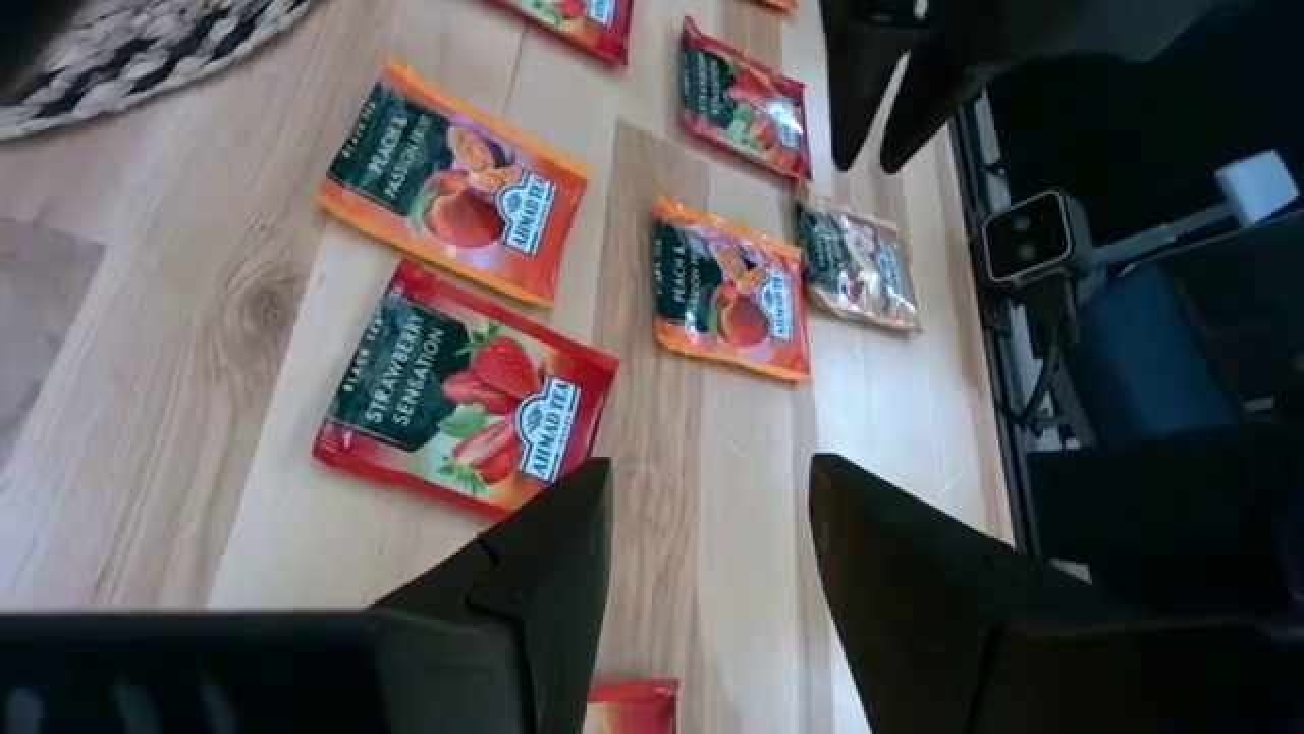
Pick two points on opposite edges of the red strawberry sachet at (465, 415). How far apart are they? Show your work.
Actual span: about 6.2 cm
Edges: (428, 494), (514, 311)
Span in the image = sqrt((514 - 428)^2 + (494 - 311)^2) = 202 px
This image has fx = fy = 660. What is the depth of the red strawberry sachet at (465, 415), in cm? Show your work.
Depth = focal length * actual span / span in the image = 660 * 6.2 / 202 = 20.3 cm
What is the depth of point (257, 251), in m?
0.18
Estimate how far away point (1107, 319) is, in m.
1.22
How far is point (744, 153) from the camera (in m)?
0.30
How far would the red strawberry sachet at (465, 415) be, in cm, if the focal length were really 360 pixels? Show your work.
Depth = focal length * actual span / span in the image = 360 * 6.2 / 202 = 11.0 cm
